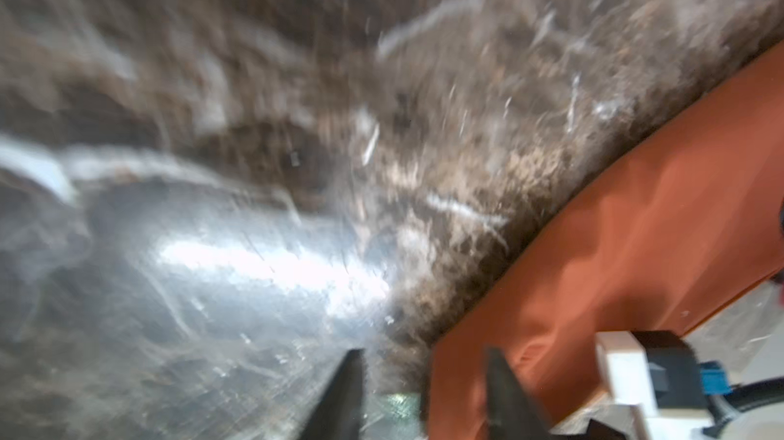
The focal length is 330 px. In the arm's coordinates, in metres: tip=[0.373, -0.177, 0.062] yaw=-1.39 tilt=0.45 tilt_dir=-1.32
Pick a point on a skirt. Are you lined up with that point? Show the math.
Skirt: pixel (642, 219)
Spot straight below the gripper: (371, 266)
Offset right in the image ≈ 0.134 m
Offset up in the image ≈ -0.002 m
Image right, in the arm's axes = (cos(yaw), sin(yaw)) = (cos(-1.39), sin(-1.39)) = (0.180, -0.984)
Image up, in the arm's axes = (-sin(yaw), cos(yaw)) = (0.984, 0.180)
Move = offset right * image right + offset up * image up = 0.134 * (0.180, -0.984) + (-0.002) * (0.984, 0.180) = (0.022, -0.132) m
Goal = tip + move = (0.373, -0.177) + (0.022, -0.132) = (0.395, -0.309) m
Length of the move = sqrt(0.022^2 + (-0.132)^2) = 0.134 m
Lined up (within 0.02 m)? 0.134 >= 0.02, so no
